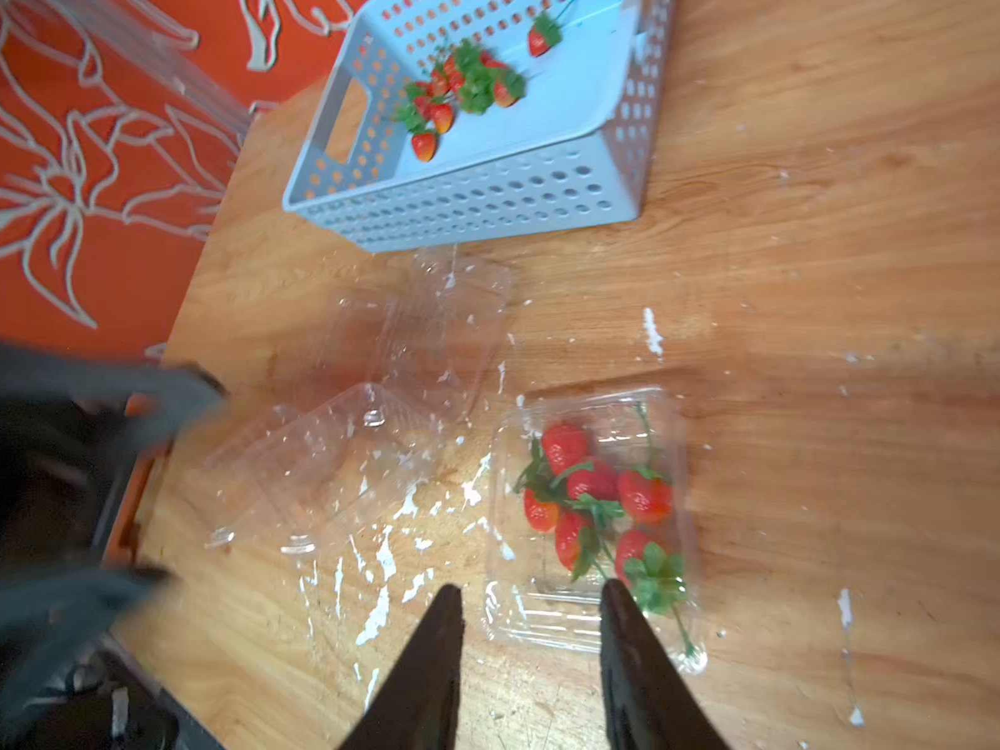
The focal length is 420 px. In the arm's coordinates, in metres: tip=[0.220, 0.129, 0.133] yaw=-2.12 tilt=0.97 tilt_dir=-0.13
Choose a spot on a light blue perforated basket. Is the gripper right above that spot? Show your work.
Light blue perforated basket: at (465, 214)
Where the gripper would land: (667, 580)
Offset right in the picture ≈ -0.104 m
Offset up in the picture ≈ 0.211 m
Picture right, in the arm's axes = (cos(yaw), sin(yaw)) = (cos(-2.12), sin(-2.12)) = (-0.522, -0.853)
Picture up, in the arm's axes = (-sin(yaw), cos(yaw)) = (0.853, -0.522)
Move = offset right · picture right + offset up · picture up = -0.104 · (-0.522, -0.853) + 0.211 · (0.853, -0.522) = (0.234, -0.021) m
Target = tip + move = (0.220, 0.129) + (0.234, -0.021) = (0.454, 0.108) m
Length of the move = √(0.234² + (-0.021)²) = 0.235 m
Lined up (within 0.02 m)? 0.235 ≥ 0.02, so no
